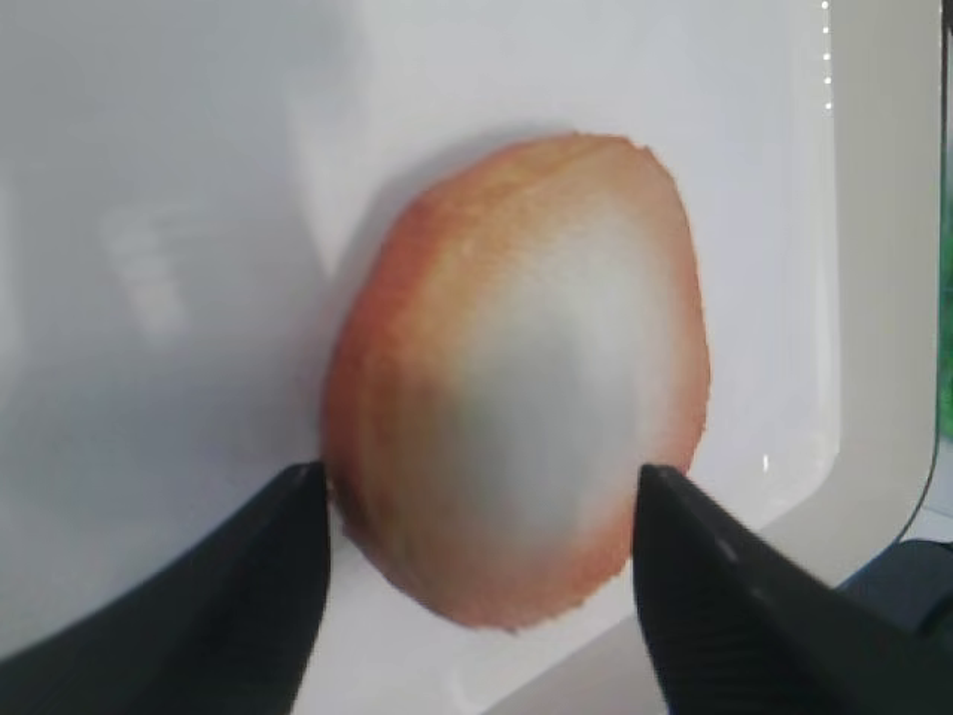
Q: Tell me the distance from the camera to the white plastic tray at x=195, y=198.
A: 12.0 cm
